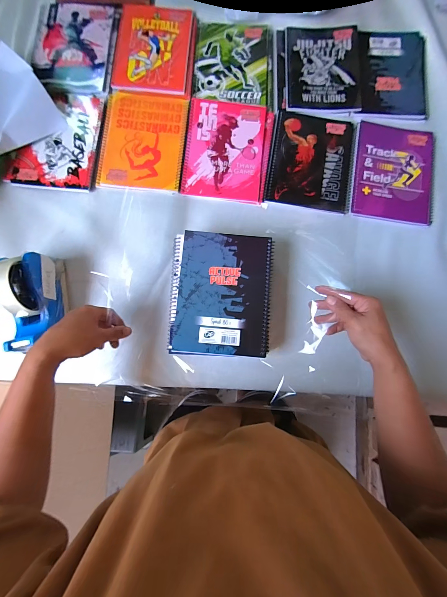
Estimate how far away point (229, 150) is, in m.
0.505
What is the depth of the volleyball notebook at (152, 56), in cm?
54.1
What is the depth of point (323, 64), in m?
0.532
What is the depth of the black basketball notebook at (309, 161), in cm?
51.0
